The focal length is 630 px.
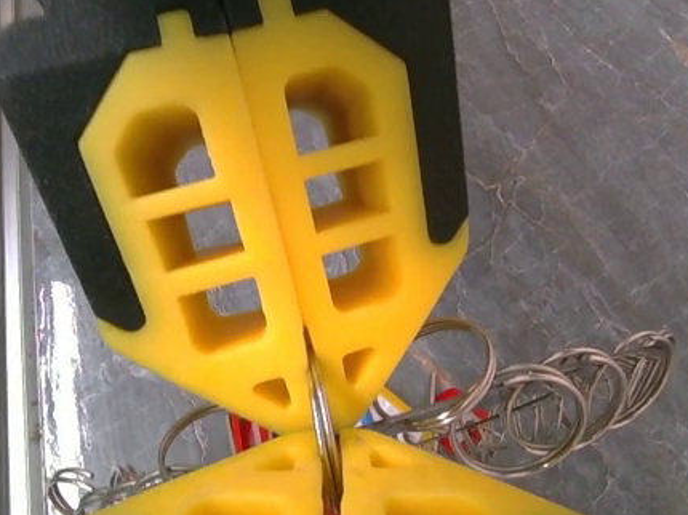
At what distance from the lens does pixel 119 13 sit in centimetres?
6.8

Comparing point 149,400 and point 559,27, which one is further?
point 559,27

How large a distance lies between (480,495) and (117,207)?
5.4 centimetres

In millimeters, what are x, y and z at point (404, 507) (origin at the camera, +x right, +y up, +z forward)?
(7, -28, 73)

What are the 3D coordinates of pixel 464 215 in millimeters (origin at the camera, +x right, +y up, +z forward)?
(17, 6, 88)

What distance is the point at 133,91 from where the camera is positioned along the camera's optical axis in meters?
0.07

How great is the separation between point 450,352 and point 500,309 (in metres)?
0.03

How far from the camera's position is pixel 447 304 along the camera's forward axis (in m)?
0.31

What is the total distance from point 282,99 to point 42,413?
25.7 centimetres

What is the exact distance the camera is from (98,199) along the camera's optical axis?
0.245 ft

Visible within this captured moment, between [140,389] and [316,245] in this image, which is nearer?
[316,245]

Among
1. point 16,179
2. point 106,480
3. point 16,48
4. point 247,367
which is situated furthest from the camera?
point 16,179

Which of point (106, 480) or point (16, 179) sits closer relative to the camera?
point (106, 480)

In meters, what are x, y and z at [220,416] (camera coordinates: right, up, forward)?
(-0.055, -0.071, 0.282)

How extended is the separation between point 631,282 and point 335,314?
27.4cm

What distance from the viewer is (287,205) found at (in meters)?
0.08

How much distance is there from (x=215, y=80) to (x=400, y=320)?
0.141 ft

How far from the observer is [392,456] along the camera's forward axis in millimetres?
82

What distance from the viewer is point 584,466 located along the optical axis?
0.930 ft

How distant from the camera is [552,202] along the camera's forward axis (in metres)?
0.34

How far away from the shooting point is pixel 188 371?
8.7 cm

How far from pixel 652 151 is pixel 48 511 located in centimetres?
35.3

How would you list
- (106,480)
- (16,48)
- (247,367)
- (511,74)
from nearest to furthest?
1. (16,48)
2. (247,367)
3. (106,480)
4. (511,74)
